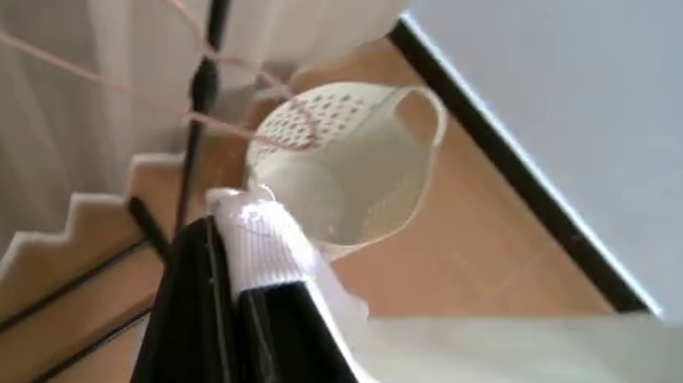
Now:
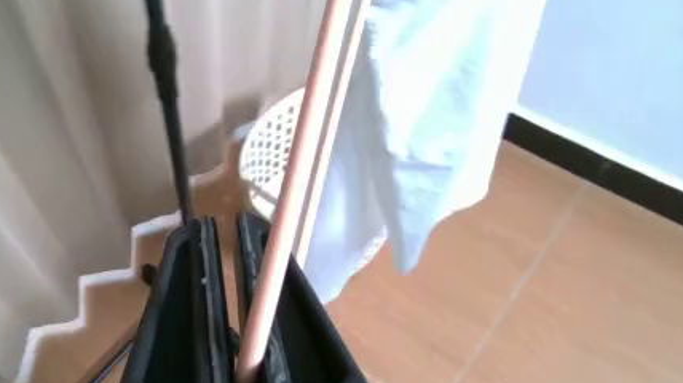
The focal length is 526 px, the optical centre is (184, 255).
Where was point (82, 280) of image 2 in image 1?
[74, 196]
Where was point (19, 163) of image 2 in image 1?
[43, 95]
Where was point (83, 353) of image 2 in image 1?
[63, 264]
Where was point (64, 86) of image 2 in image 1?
[105, 41]
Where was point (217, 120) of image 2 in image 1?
[250, 82]
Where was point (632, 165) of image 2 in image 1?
[601, 245]
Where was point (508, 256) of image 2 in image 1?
[460, 291]
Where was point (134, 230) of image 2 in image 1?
[133, 160]
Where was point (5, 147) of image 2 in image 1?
[33, 80]
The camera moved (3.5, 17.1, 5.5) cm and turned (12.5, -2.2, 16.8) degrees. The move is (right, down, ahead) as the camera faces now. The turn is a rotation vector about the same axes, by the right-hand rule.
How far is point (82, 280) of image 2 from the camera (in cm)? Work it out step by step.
Match in image 1: (74, 196)
Lens distortion: small
Corrected for the turn = (74, 196) rotated by (-12.5, 2.2, -16.8) degrees = (99, 341)
Shift in y = 341 − 280 = 61 px
Pixels from centre = 341 − 255 = 86 px
Depth = (focal length × move down − pixels from centre × move ahead) ÷ shift = (526 × 17.1 − 86 × 5.5) ÷ 61 = (8994.6 − 473) ÷ 61 = 8521.6 ÷ 61 = 139.7 cm
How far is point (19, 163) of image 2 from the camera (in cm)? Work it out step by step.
Match in image 1: (43, 95)
Lens distortion: small
Corrected for the turn = (43, 95) rotated by (-12.5, 2.2, -16.8) degrees = (46, 256)
Shift in y = 256 − 163 = 93 px
Pixels from centre = 256 − 255 = 1 px
Depth = (focal length × move down − pixels from centre × move ahead) ÷ shift = (526 × 17.1 − 1 × 5.5) ÷ 93 = (8994.6 − 5.5) ÷ 93 = 8989.1 ÷ 93 = 96.7 cm
